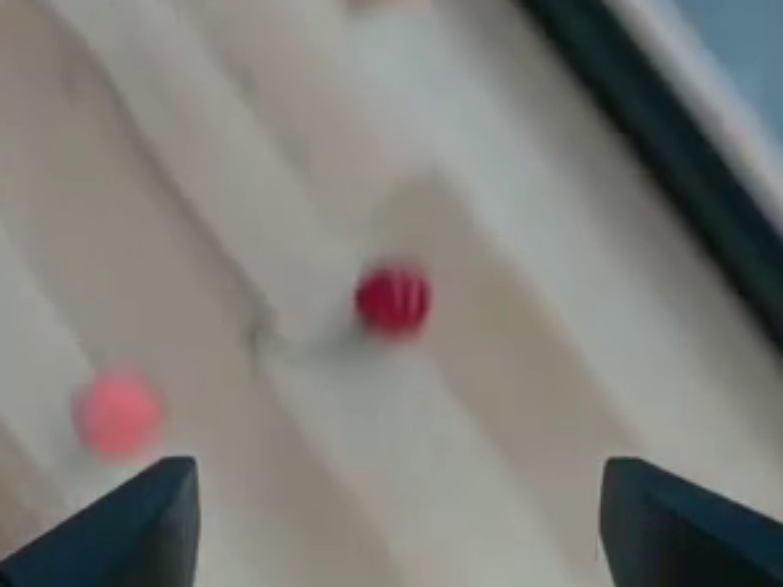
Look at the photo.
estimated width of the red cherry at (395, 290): 0.024 m
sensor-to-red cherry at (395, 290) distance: 0.267 m
